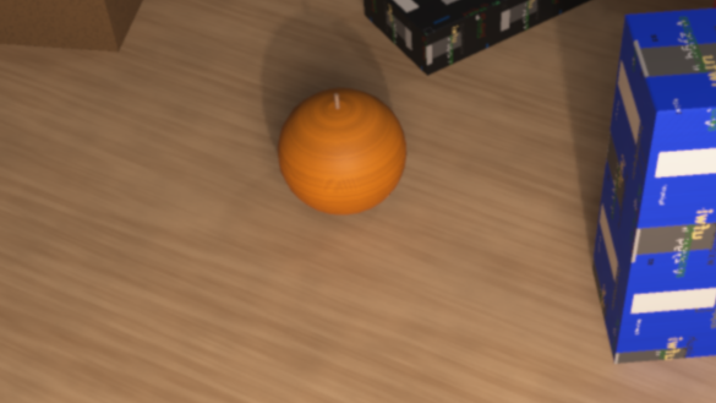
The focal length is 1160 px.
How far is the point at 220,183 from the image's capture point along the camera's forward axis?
0.777m

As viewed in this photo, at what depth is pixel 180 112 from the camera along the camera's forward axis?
2.716ft

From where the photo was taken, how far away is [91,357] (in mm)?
687

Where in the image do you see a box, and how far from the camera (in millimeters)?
[695, 178], 546 millimeters

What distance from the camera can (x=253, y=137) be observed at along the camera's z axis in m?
0.805

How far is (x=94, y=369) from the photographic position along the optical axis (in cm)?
68.0

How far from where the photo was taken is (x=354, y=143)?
0.697 m

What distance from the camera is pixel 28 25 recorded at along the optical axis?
2.862ft

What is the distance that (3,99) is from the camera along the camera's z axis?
0.848 m
